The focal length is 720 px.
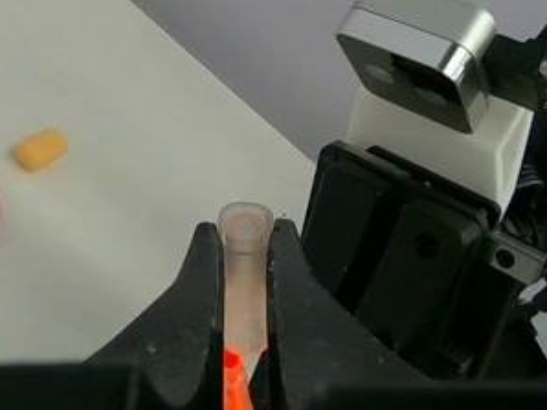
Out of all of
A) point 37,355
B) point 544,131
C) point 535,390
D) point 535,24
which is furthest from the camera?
point 535,24

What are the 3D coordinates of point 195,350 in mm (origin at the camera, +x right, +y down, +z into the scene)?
(-9, 17, 86)

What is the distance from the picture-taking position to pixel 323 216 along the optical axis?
9.20 inches

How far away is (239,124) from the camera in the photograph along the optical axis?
76.0cm

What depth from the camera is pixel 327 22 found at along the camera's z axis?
790 mm

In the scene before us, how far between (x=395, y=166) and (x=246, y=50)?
24.58 inches

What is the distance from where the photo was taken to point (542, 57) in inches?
7.80

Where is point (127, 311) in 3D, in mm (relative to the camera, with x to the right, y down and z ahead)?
(-103, 75, 513)

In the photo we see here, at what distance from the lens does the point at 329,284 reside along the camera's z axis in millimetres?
233

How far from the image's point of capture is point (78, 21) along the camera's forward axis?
2.288 ft

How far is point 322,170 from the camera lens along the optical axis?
241 millimetres

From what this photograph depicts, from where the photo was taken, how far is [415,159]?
236mm

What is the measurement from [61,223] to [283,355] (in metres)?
0.470

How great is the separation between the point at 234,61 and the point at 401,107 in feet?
2.086

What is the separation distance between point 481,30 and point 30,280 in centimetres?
37.1

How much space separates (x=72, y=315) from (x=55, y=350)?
30mm

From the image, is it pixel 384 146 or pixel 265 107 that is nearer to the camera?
pixel 384 146

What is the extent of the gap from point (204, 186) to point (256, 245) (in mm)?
526

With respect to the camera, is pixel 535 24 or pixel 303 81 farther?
pixel 303 81

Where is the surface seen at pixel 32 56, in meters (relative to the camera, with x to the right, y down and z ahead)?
(-0.214, -0.132, 0.622)

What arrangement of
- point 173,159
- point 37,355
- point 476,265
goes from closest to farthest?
point 476,265
point 37,355
point 173,159

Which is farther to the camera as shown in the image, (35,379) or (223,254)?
(223,254)

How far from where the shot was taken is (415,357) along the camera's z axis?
231 mm
